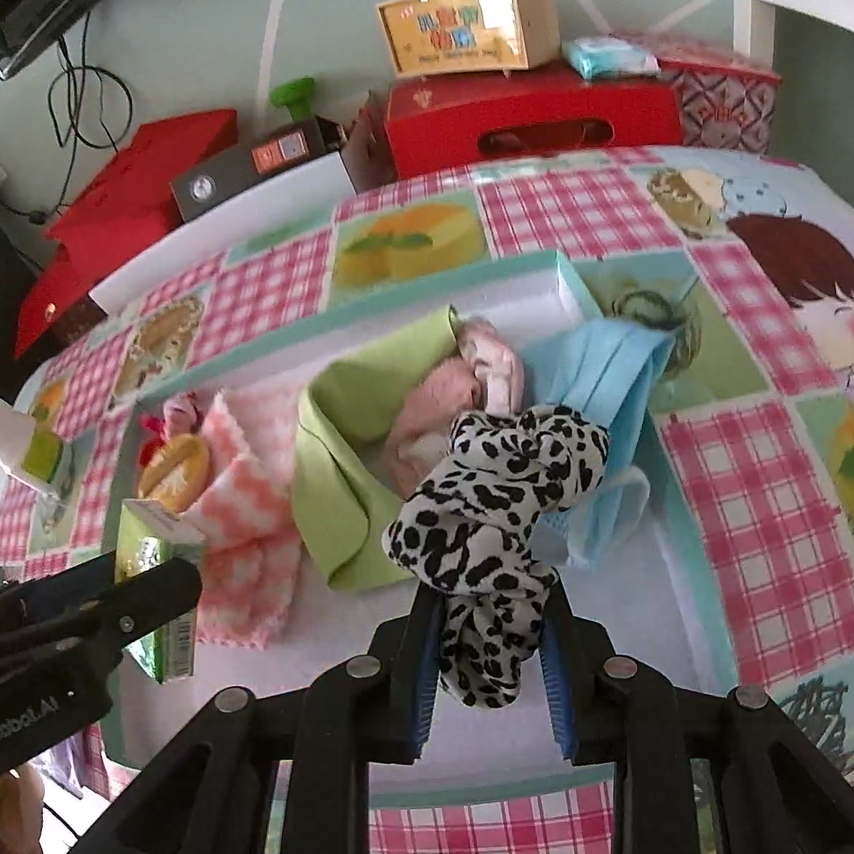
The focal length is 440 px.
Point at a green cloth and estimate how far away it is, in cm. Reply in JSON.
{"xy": [342, 511], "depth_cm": 16.2}
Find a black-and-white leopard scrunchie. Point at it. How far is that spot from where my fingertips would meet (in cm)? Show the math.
Where the fingertips would meet: at (487, 589), depth ≈ 12.9 cm
Black-and-white leopard scrunchie: at (461, 533), depth ≈ 10.0 cm
Forward = object depth - fingertip depth = 10.0 - 12.9 = -2.9 cm
Right of the fingertips ≈ -0.6 cm
Down from the fingertips ≈ -2.2 cm
Distance = sqrt(forward^2 + right^2 + down^2) = sqrt((-2.9)^2 + (-0.6)^2 + (-2.2)^2) = 3.7 cm
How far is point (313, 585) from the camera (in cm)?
18.0
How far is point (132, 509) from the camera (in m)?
0.13
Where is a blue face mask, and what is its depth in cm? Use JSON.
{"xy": [604, 365], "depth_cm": 15.2}
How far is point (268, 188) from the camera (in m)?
0.35
